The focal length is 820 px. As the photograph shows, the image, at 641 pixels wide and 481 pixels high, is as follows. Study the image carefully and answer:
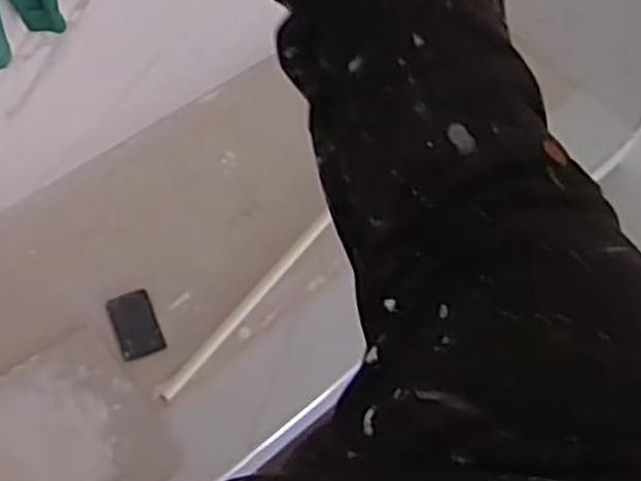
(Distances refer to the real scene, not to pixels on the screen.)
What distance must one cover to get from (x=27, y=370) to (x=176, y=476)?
0.306m

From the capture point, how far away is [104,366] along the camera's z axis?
4.447 feet

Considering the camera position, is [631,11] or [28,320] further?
[631,11]

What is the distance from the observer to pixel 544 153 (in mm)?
278

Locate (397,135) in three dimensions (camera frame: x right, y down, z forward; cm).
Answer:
(2.7, -3.7, 29.0)

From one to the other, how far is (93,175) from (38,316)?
26.8 centimetres

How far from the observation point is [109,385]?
1.341 metres

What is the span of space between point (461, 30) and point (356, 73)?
4.3 centimetres

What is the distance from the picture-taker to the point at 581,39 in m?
1.728

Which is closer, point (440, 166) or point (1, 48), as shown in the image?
point (440, 166)

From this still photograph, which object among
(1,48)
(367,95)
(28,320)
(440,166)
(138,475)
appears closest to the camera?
(440,166)

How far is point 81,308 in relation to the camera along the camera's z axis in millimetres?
1466

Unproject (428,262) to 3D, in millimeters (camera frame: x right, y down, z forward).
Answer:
(35, 7, 265)

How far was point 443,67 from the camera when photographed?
301mm

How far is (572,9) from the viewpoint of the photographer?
67.03 inches

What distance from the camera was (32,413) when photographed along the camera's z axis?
129.1 centimetres

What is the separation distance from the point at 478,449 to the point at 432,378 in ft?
0.088

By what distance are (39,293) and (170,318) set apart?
9.69 inches

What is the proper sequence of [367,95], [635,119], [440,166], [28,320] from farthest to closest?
1. [635,119]
2. [28,320]
3. [367,95]
4. [440,166]

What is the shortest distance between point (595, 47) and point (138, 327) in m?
1.102

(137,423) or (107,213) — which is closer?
(137,423)

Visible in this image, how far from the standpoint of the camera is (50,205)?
1457mm

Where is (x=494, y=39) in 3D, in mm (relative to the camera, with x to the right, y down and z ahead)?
(66, -76, 310)
